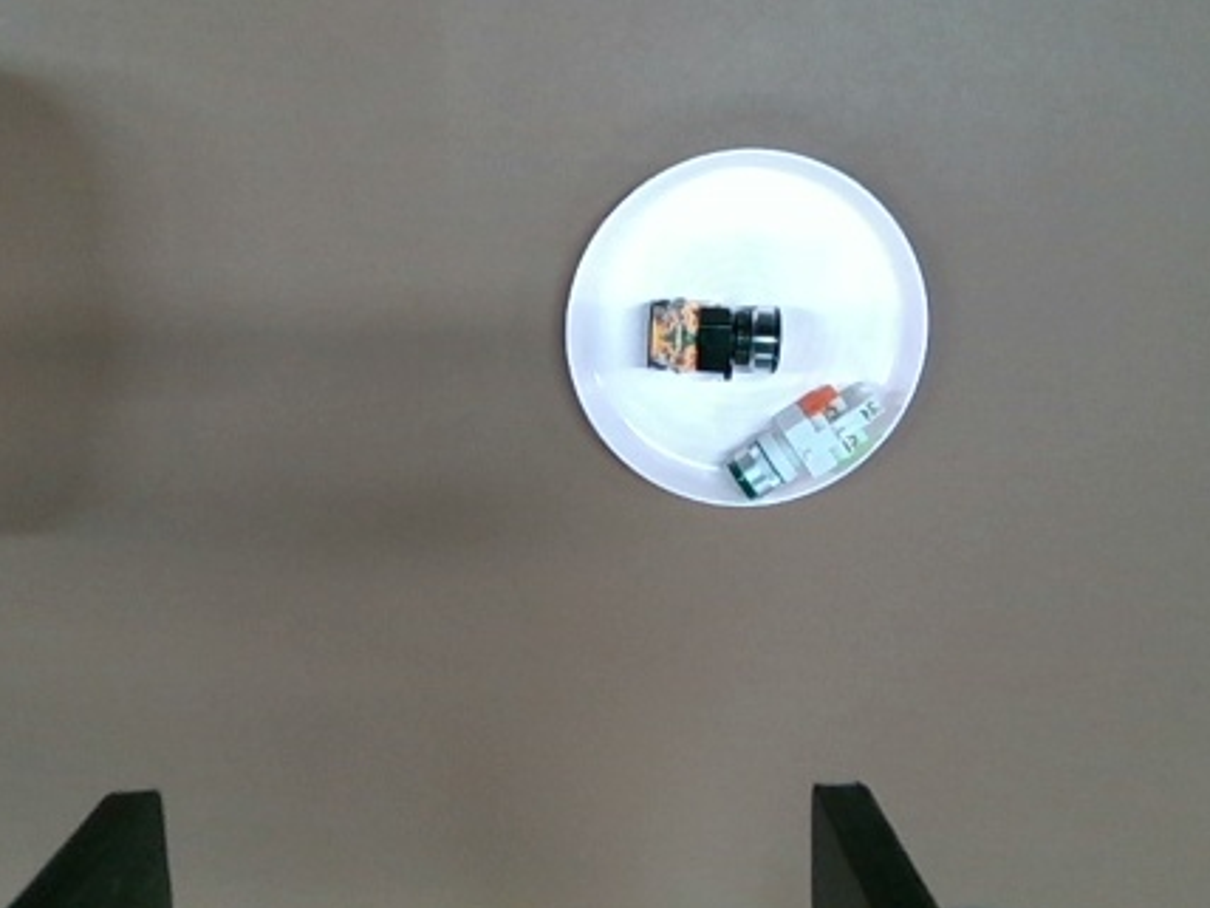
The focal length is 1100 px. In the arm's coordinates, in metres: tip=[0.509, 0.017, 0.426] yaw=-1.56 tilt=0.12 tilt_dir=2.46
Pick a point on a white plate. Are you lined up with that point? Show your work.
White plate: at (739, 227)
Spot straight below the gripper: (591, 359)
Offset right in the picture ≈ 0.076 m
Offset up in the picture ≈ 0.068 m
Picture right, in the arm's axes = (cos(yaw), sin(yaw)) = (cos(-1.56), sin(-1.56)) = (0.011, -1.000)
Picture up, in the arm's axes = (-sin(yaw), cos(yaw)) = (1.000, 0.011)
Move = offset right × picture right + offset up × picture up = 0.076 × (0.011, -1.000) + 0.068 × (1.000, 0.011) = (0.069, -0.075) m
Goal = tip + move = (0.509, 0.017) + (0.069, -0.075) = (0.578, -0.058) m
Length of the move = √(0.069² + (-0.075)²) = 0.102 m
Lined up (within 0.02 m)? 0.102 ≥ 0.02, so no
